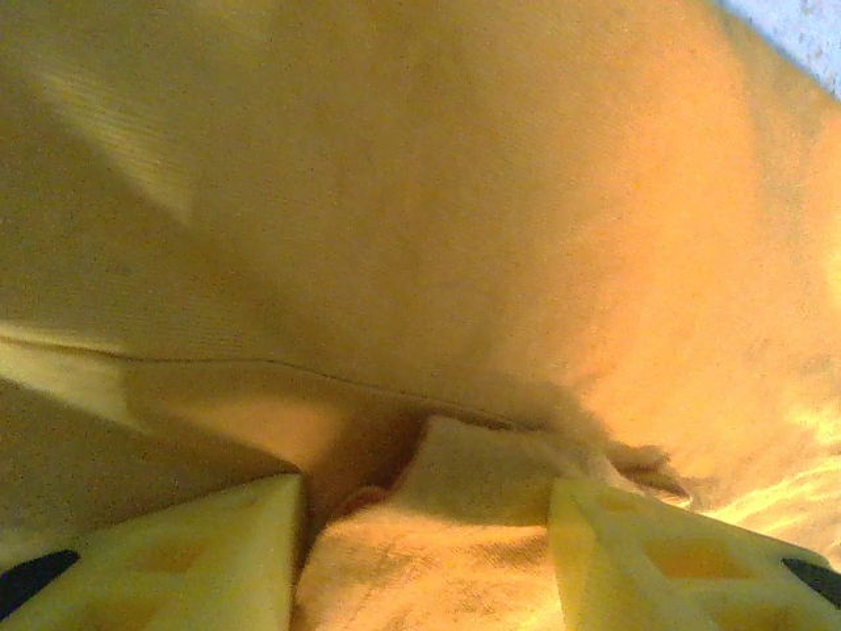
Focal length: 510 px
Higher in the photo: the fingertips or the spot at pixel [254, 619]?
The fingertips
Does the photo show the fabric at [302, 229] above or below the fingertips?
Above
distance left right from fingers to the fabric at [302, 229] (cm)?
Left: 1.7 centimeters
